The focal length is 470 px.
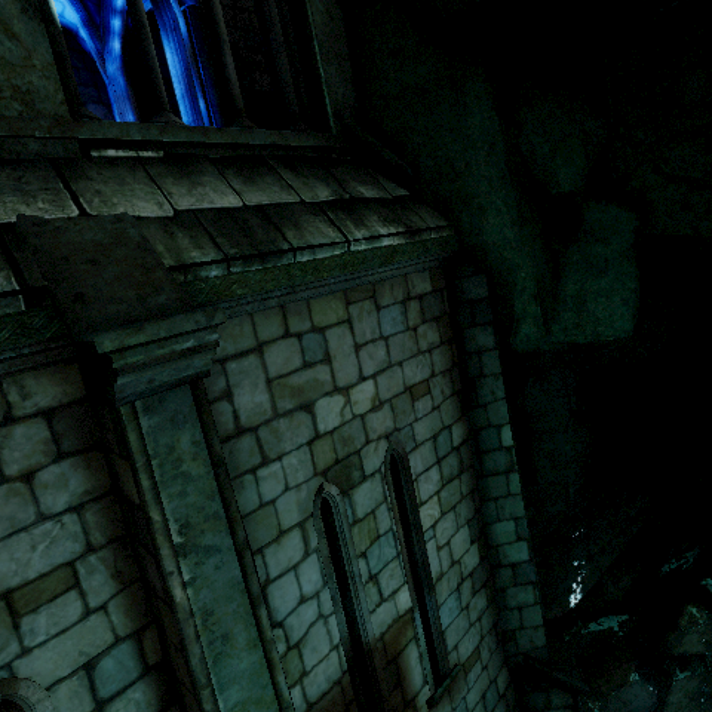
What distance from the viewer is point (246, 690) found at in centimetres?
354

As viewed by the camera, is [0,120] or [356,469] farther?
[356,469]

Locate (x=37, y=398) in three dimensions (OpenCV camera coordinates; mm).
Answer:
(-1958, 243, 3162)

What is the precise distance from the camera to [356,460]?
16.1 feet

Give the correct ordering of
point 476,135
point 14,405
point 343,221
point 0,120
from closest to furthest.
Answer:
point 14,405
point 0,120
point 343,221
point 476,135

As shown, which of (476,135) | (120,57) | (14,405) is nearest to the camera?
(14,405)

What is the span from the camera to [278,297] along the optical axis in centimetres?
419

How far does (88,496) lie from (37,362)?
0.94m

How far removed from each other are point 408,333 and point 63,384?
10.8ft

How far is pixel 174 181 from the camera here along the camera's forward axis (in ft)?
13.2

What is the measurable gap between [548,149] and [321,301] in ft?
10.0

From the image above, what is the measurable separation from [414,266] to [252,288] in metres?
2.17

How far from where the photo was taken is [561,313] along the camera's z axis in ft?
18.6

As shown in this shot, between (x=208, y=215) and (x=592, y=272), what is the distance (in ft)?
14.2

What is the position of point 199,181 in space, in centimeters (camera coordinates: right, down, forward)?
(-134, -152, 415)

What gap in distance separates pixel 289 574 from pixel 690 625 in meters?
12.6

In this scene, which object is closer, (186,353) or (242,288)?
(186,353)

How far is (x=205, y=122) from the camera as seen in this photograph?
7451mm

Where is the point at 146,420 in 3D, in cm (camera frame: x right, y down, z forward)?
(-126, 37, 304)

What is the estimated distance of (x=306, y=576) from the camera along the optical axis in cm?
452

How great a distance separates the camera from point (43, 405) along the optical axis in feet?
10.4

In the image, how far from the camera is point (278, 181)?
462cm
